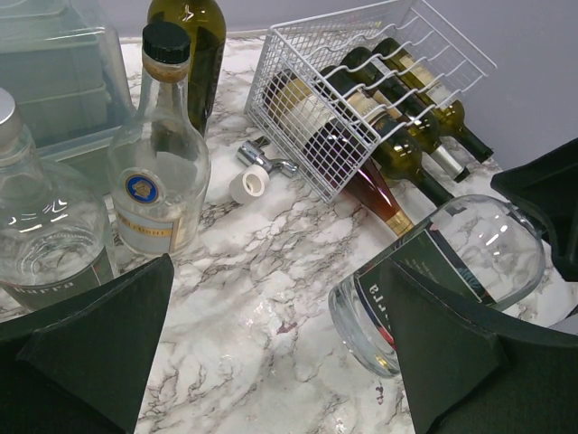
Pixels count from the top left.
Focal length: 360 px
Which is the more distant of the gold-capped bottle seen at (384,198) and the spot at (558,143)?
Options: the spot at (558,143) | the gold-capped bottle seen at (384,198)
the spot at (558,143)
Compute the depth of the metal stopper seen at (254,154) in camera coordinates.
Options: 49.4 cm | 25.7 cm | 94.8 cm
49.4 cm
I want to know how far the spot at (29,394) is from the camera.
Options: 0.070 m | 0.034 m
0.070 m
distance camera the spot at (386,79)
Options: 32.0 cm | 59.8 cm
59.8 cm
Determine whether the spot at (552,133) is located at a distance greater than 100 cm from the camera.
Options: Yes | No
No
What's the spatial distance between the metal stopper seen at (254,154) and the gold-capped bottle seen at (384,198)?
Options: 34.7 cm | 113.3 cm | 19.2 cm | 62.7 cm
19.2 cm
